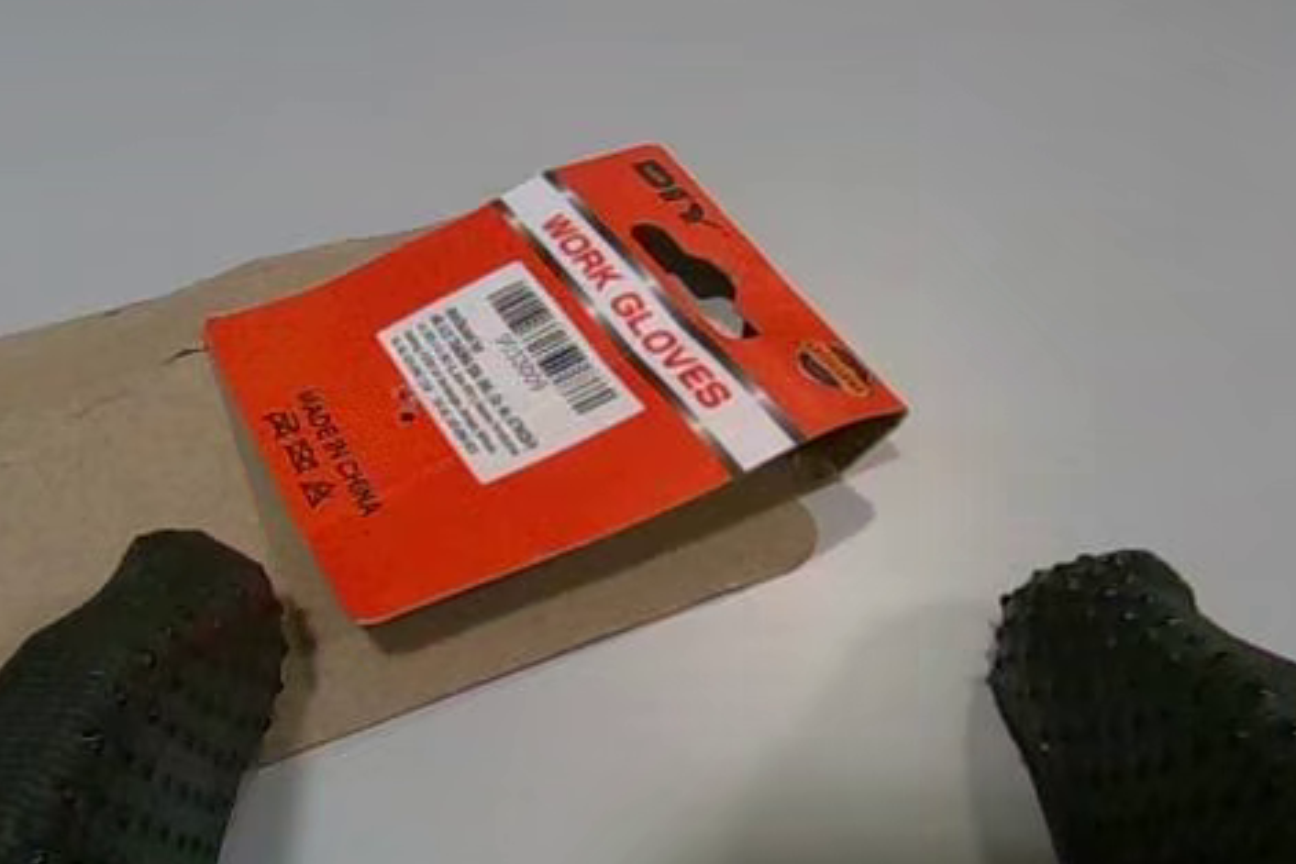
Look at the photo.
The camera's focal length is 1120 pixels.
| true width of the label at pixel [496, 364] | 0.7 inches |
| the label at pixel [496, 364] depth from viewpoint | 4.5 inches |
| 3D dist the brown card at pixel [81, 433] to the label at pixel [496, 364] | 1.9 inches |
